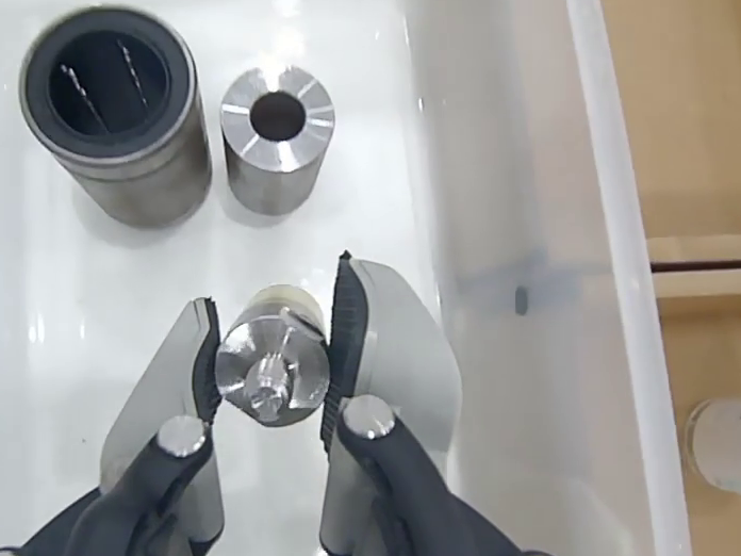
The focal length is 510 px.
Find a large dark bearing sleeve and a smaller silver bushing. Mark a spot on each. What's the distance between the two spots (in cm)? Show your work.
Large dark bearing sleeve: at (116, 112), depth ≈ 17.9 cm
Smaller silver bushing: at (274, 140), depth ≈ 17.3 cm
Offset in the image plane ≈ 5.7 cm
Depth offset = 17.9 - 17.3 = 0.6 cm
Straight-line distance = √(offset in the image plane² + depth offset²) = √(5.7² + 0.6²) = 5.7 cm
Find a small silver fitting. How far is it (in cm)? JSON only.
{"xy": [274, 370], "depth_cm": 10.6}
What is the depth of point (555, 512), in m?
0.150
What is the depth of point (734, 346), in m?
0.217
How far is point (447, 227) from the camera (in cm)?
21.2
